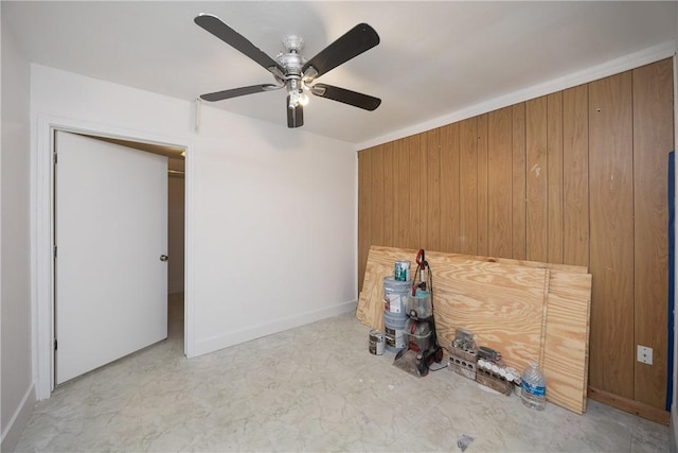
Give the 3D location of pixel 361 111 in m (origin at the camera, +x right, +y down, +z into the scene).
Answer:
(0.24, -1.22, 2.80)

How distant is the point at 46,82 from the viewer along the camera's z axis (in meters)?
1.96

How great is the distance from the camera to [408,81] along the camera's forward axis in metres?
2.18

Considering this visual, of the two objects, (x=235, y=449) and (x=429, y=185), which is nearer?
(x=235, y=449)

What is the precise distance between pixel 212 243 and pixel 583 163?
3.40 metres

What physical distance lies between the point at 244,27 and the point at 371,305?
3059mm

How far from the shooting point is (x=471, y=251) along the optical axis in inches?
108

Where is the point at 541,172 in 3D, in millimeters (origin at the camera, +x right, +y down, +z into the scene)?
(1777, -473, 2289)

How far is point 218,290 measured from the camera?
9.09 feet

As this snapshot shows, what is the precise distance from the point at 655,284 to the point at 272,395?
9.37 ft

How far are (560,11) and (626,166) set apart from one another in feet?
4.06

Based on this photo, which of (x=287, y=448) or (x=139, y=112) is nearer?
(x=287, y=448)

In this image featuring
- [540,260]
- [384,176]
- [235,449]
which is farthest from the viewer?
[384,176]

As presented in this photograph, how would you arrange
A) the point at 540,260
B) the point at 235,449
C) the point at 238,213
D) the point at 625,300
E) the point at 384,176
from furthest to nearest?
the point at 384,176 → the point at 238,213 → the point at 540,260 → the point at 625,300 → the point at 235,449

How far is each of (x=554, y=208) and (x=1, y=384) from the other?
3.94 m

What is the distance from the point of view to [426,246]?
315 cm

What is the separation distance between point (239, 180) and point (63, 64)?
1516 mm

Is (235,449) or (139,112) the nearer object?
(235,449)

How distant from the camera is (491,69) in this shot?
2.03m

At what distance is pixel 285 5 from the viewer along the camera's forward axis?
140 cm

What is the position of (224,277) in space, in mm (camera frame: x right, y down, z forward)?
(-1234, 546, 2805)

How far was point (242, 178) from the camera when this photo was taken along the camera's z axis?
2.91 m

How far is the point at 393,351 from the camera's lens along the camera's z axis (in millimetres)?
2705
